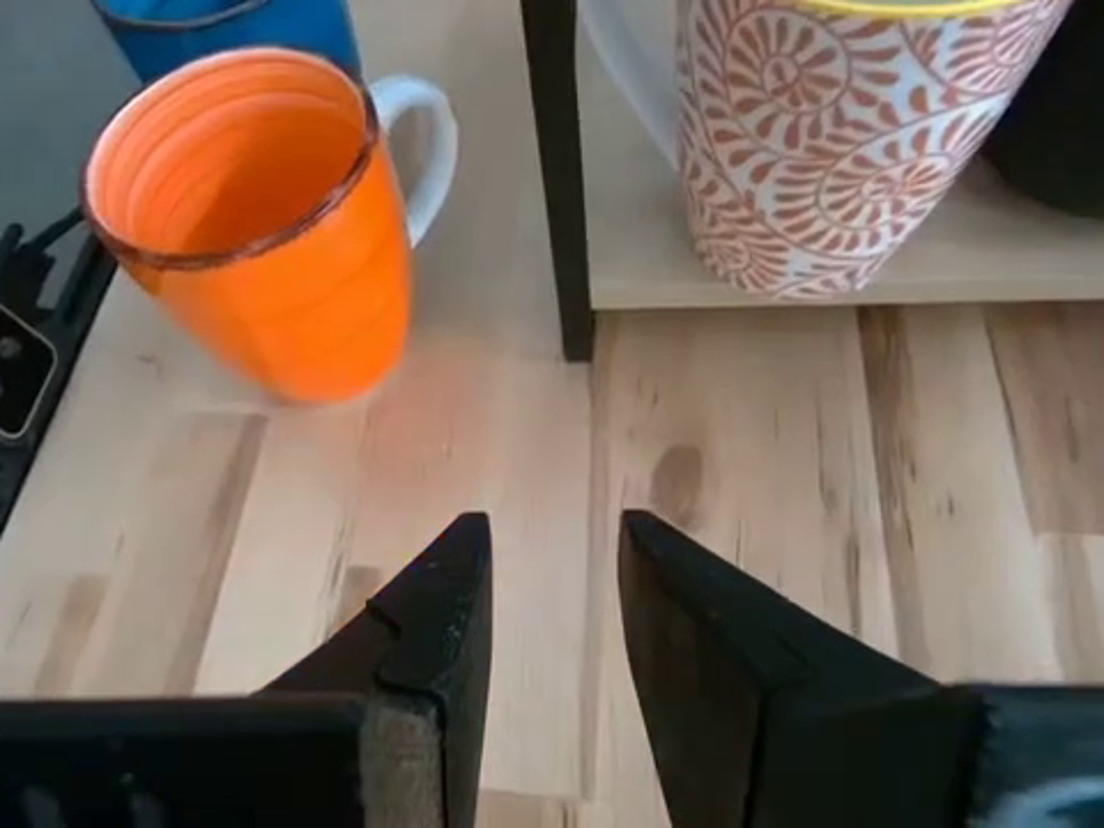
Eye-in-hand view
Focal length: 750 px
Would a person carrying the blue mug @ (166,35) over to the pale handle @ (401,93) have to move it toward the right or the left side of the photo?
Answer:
Right.
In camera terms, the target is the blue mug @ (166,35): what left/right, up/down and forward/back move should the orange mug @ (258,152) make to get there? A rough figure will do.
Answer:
Left by 3 cm, up by 4 cm, back by 0 cm.
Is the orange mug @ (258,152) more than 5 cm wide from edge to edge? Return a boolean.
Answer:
True
